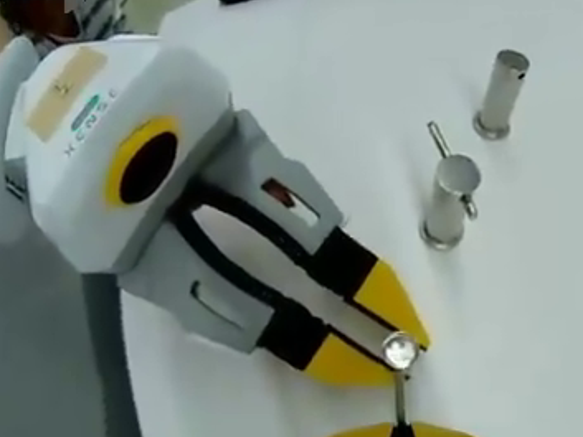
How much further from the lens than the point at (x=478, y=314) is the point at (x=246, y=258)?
53 mm.

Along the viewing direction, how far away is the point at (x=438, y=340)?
163 mm.

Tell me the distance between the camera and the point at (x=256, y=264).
211 mm.

